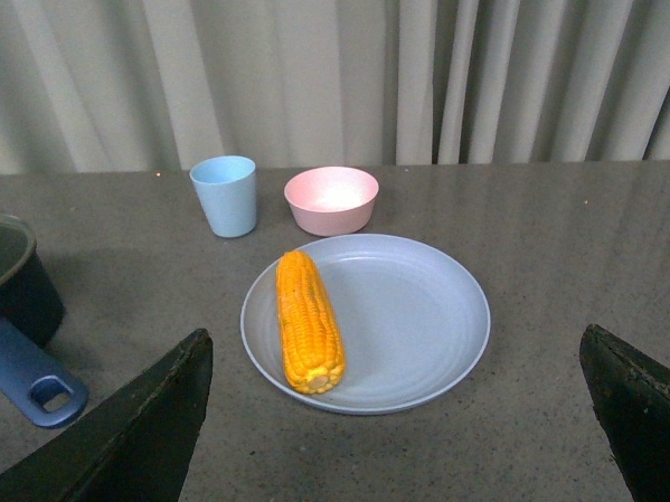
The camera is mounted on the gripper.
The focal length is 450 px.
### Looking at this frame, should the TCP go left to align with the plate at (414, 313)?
no

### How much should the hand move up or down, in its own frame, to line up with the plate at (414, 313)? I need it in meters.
Down 0.204 m.

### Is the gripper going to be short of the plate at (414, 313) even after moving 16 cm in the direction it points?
yes

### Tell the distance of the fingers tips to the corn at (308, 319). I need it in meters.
About 0.268 m.

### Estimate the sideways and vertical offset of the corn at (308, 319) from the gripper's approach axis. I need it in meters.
Left 0.049 m and down 0.167 m.

